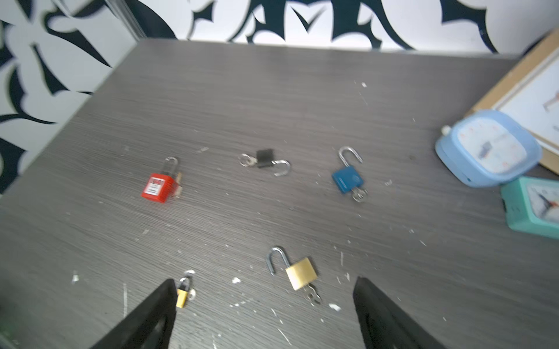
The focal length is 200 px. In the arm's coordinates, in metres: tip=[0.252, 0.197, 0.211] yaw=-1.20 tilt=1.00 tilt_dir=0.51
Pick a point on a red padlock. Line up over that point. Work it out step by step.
Red padlock: pixel (162, 183)
Going straight down, the gripper lands at: (296, 292)
Offset right in the image ≈ -0.228 m
Offset up in the image ≈ 0.166 m
Image right, in the arm's axes = (cos(yaw), sin(yaw)) = (cos(-1.20), sin(-1.20)) = (0.362, -0.932)
Image up, in the arm's axes = (-sin(yaw), cos(yaw)) = (0.932, 0.362)
Move = offset right × image right + offset up × image up = -0.228 × (0.362, -0.932) + 0.166 × (0.932, 0.362) = (0.072, 0.273) m
New position = tip + move = (0.252, 0.197) + (0.072, 0.273) = (0.324, 0.470) m
Distance to move = √(0.072² + 0.273²) = 0.282 m
Lined up before the move (within 0.02 m)? 0.282 ≥ 0.02, so no
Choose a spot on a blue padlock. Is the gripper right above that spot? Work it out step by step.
Blue padlock: pixel (346, 177)
Going straight down, the gripper lands at: (296, 292)
Offset right in the image ≈ 0.092 m
Offset up in the image ≈ 0.149 m
Image right, in the arm's axes = (cos(yaw), sin(yaw)) = (cos(-1.20), sin(-1.20)) = (0.362, -0.932)
Image up, in the arm's axes = (-sin(yaw), cos(yaw)) = (0.932, 0.362)
Move = offset right × image right + offset up × image up = 0.092 × (0.362, -0.932) + 0.149 × (0.932, 0.362) = (0.172, -0.032) m
New position = tip + move = (0.252, 0.197) + (0.172, -0.032) = (0.424, 0.165) m
Distance to move = √(0.172² + (-0.032)²) = 0.175 m
Lined up (within 0.02 m)? 0.175 ≥ 0.02, so no
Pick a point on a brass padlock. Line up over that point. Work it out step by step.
Brass padlock: pixel (301, 274)
Going straight down, the gripper lands at: (296, 292)
Offset right in the image ≈ 0.009 m
Offset up in the image ≈ 0.021 m
Image right, in the arm's axes = (cos(yaw), sin(yaw)) = (cos(-1.20), sin(-1.20)) = (0.362, -0.932)
Image up, in the arm's axes = (-sin(yaw), cos(yaw)) = (0.932, 0.362)
Move = offset right × image right + offset up × image up = 0.009 × (0.362, -0.932) + 0.021 × (0.932, 0.362) = (0.023, -0.001) m
New position = tip + move = (0.252, 0.197) + (0.023, -0.001) = (0.275, 0.196) m
Distance to move = √(0.023² + (-0.001)²) = 0.023 m
Lined up before the move (within 0.02 m)? 0.023 ≥ 0.02, so no
